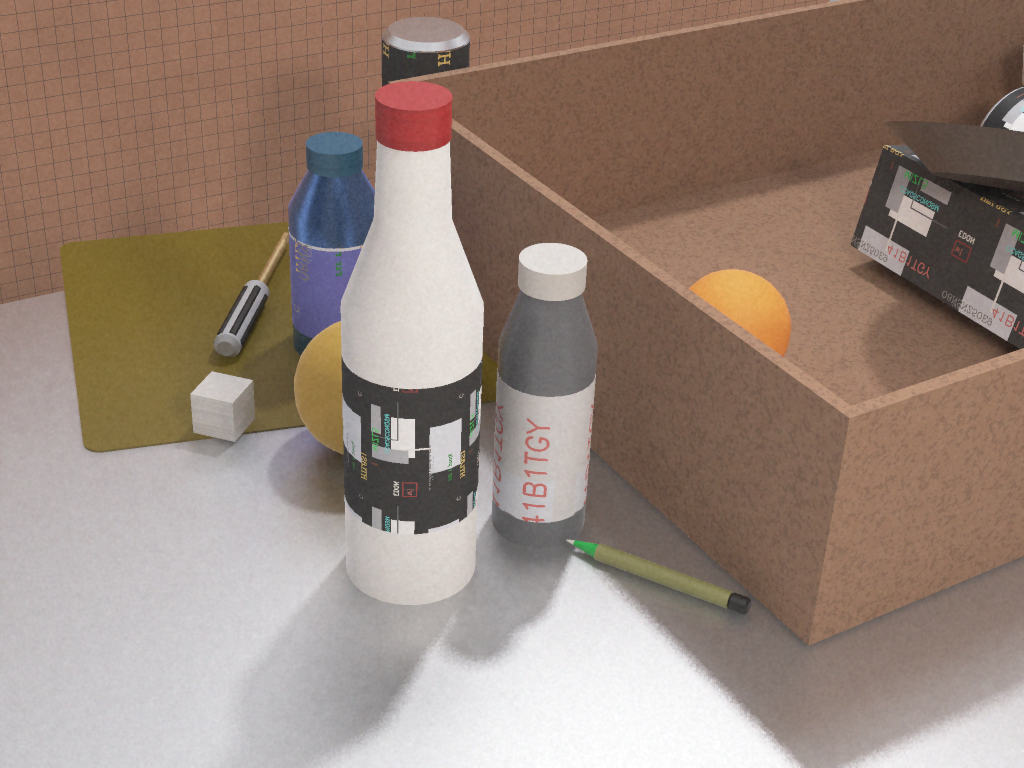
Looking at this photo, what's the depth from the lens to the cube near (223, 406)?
~31.9 in.
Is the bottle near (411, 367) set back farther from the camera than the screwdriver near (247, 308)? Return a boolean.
False
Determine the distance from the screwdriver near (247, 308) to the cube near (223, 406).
~4.3 in.
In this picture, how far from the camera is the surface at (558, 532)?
~29.7 in.
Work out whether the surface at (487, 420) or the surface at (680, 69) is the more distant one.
The surface at (680, 69).
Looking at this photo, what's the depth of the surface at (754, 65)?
~41.7 in.
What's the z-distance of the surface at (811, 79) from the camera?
~43.0 in.
